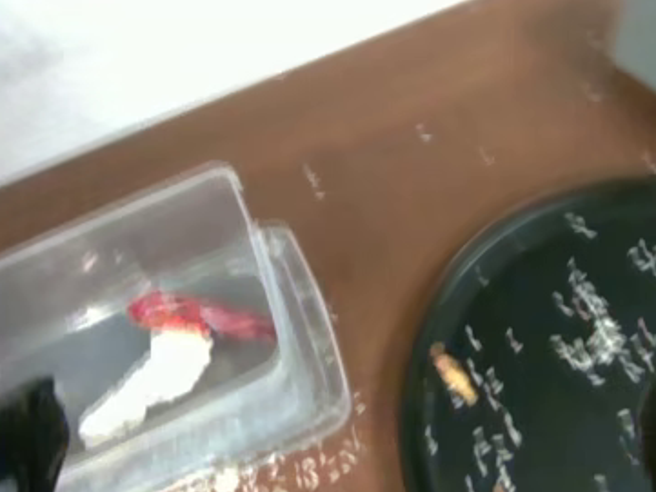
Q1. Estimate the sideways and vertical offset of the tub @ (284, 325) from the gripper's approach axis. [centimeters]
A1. The in-plane displacement from the gripper axis to the tub @ (284, 325) amounts to 4.3 centimeters to the left and 15.0 centimeters down.

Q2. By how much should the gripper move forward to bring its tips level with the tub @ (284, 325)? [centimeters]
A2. The forward offset of the tub @ (284, 325) from the gripper's fingertips along the tool axis is 21.0 centimeters.

